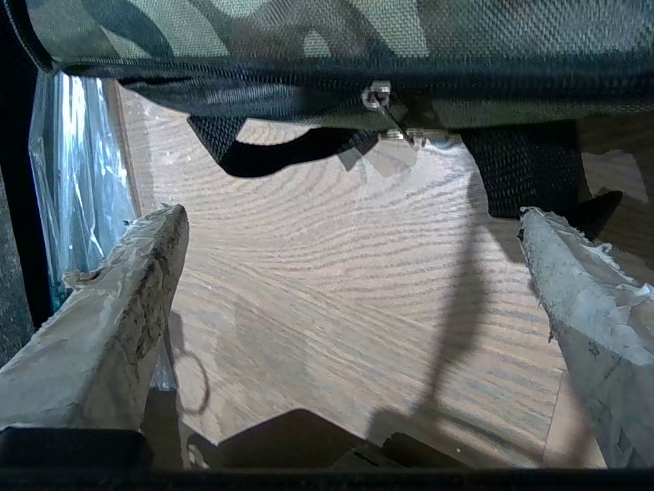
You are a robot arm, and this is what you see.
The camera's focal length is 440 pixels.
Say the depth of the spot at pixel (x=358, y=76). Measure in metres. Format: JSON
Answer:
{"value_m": 0.134}
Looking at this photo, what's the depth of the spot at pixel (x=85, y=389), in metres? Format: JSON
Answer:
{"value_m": 0.066}
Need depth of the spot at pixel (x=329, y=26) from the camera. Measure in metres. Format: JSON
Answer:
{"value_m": 0.129}
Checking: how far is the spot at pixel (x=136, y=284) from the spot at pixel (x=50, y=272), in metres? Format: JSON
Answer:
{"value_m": 0.536}
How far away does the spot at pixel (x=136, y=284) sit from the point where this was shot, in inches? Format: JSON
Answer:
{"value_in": 3.5}
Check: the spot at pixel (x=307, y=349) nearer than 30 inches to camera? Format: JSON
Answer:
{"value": true}
